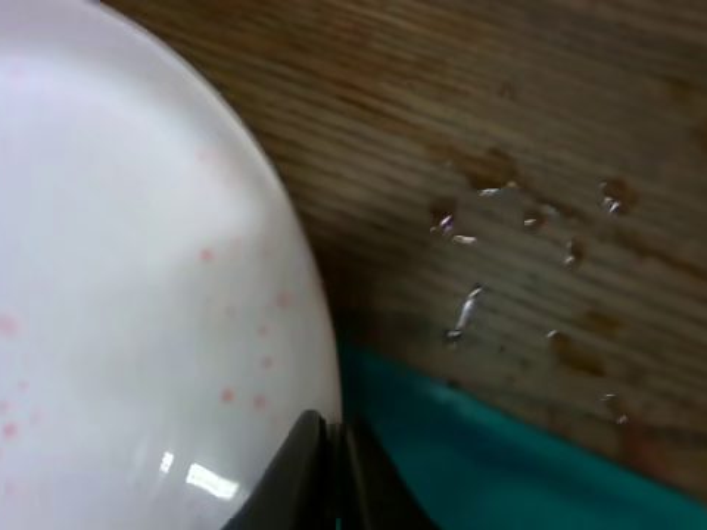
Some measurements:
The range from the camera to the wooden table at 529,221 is 12.9 cm.
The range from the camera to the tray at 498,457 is 12.1 cm.
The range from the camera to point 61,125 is 10.7 cm.
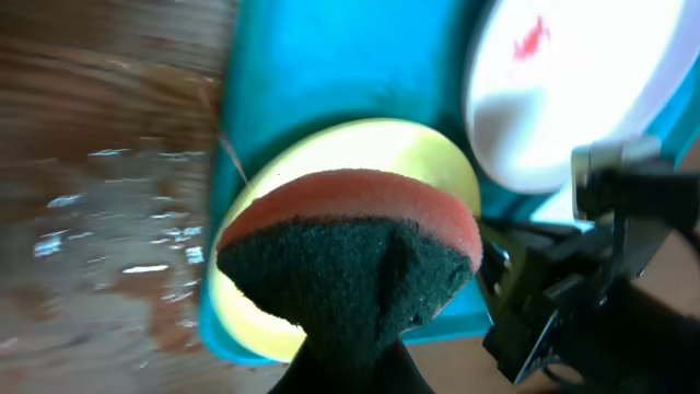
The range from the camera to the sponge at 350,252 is 5.8 cm.
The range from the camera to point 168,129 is 17.3 cm.
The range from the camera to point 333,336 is 6.0 cm.
